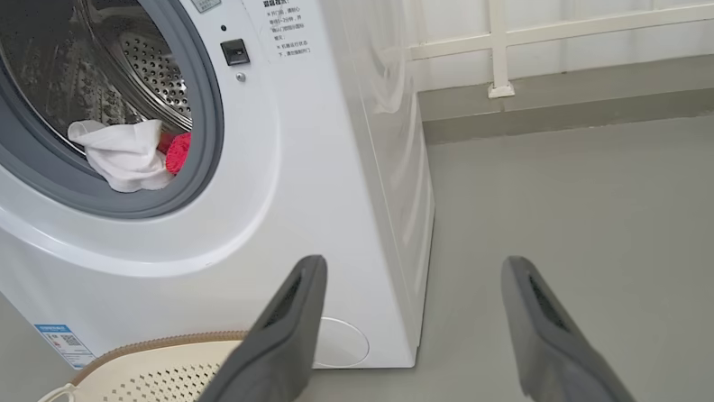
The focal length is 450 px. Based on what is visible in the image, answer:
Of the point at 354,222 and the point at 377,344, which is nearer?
the point at 354,222

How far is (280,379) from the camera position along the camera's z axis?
0.08 meters

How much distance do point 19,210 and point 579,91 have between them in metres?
1.25

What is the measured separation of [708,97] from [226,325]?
1226 mm

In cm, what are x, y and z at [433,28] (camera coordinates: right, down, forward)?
(21.9, -49.8, 130.9)

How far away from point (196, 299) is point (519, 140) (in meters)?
0.93

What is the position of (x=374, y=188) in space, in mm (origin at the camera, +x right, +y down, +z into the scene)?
(18, -13, 485)

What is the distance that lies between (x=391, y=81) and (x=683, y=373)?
0.56 m

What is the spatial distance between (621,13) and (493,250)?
32.76 inches

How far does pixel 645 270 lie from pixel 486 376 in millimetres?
336

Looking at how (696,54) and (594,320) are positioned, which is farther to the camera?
(696,54)

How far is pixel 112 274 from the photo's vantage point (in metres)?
0.62

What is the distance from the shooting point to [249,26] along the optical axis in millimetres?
419

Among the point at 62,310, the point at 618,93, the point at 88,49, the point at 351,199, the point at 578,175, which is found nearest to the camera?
the point at 351,199

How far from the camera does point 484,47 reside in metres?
1.26

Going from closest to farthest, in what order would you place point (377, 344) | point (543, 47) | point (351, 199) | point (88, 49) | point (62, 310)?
1. point (351, 199)
2. point (377, 344)
3. point (62, 310)
4. point (88, 49)
5. point (543, 47)

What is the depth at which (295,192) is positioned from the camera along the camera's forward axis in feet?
1.58

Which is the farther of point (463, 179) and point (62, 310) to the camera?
point (463, 179)

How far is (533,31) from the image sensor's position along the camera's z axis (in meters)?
1.22

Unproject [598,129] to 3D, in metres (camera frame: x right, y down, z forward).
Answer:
(0.638, -0.192, 1.143)

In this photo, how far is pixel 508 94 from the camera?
4.224 ft

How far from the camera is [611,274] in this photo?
700mm

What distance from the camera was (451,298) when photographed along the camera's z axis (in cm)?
74.3
